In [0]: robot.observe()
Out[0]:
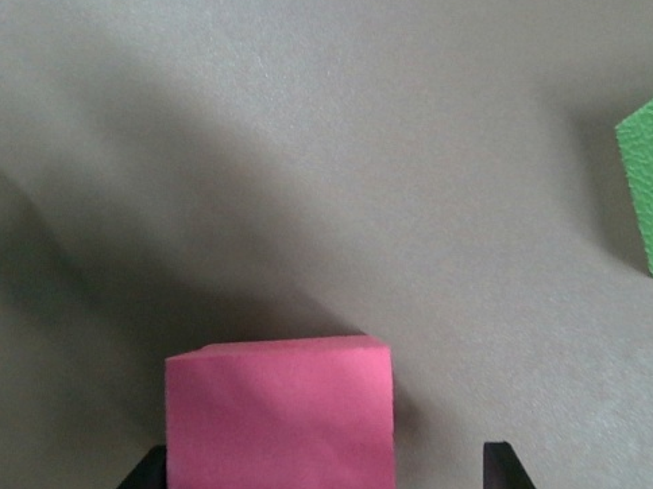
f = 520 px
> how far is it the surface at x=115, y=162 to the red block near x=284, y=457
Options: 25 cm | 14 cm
14 cm
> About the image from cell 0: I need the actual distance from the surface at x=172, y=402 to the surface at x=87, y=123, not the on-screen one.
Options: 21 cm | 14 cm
14 cm
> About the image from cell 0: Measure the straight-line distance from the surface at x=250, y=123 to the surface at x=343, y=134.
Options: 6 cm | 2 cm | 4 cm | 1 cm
4 cm
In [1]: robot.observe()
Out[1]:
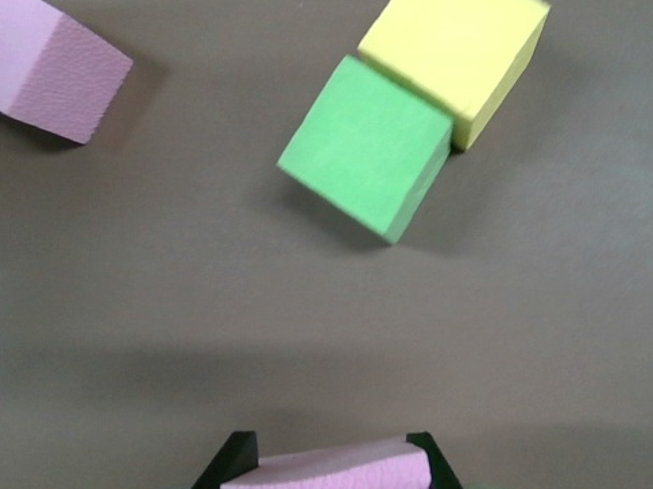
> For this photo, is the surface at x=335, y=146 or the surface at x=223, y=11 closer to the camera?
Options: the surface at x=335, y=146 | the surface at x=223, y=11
the surface at x=335, y=146
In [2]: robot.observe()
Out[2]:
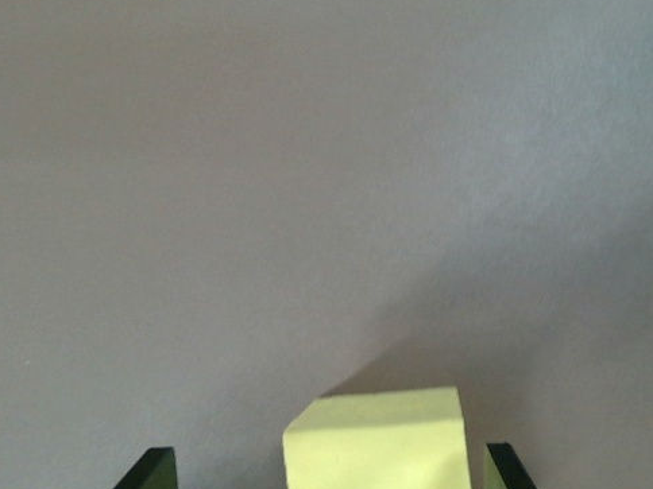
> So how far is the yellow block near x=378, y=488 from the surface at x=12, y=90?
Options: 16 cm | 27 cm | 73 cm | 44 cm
27 cm
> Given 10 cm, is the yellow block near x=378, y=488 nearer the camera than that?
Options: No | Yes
No
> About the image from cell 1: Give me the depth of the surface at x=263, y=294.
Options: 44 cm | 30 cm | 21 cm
30 cm
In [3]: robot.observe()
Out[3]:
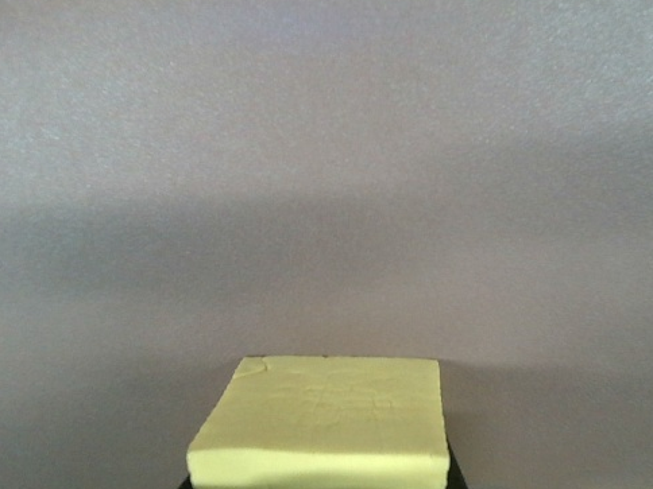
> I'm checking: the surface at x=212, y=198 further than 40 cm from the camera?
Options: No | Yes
No
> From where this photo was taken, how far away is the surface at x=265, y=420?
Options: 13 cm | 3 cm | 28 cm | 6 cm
13 cm
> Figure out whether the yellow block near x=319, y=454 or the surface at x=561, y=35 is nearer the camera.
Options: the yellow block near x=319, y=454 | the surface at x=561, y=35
the yellow block near x=319, y=454
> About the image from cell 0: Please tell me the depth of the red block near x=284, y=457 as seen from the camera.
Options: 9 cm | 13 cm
13 cm
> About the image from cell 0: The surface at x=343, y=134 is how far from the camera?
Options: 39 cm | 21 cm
21 cm
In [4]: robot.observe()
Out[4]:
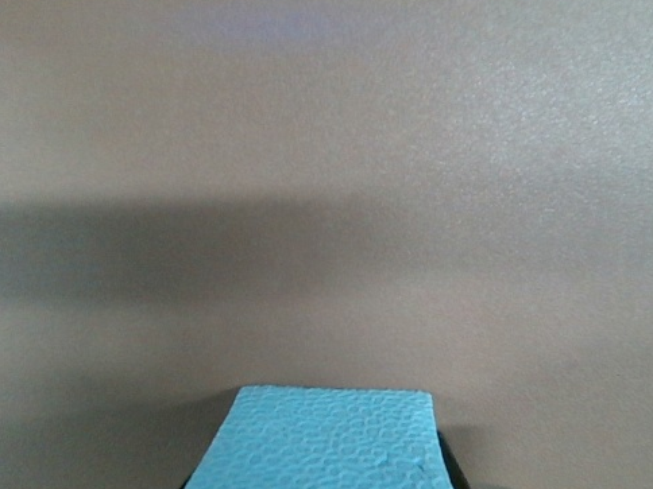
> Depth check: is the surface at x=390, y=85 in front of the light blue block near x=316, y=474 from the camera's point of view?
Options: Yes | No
No
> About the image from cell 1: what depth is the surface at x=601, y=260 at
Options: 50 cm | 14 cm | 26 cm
26 cm
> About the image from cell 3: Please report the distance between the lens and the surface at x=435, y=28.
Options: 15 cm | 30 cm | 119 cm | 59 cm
15 cm
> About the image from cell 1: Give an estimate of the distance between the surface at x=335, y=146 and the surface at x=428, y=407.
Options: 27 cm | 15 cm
15 cm
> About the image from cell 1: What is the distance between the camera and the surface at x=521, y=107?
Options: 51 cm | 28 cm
28 cm
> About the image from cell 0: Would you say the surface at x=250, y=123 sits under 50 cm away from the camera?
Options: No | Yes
Yes
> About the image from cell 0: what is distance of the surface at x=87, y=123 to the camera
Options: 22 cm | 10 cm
22 cm
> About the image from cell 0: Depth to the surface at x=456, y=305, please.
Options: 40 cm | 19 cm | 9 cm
19 cm
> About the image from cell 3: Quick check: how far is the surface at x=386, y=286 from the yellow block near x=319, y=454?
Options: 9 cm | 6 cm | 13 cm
6 cm
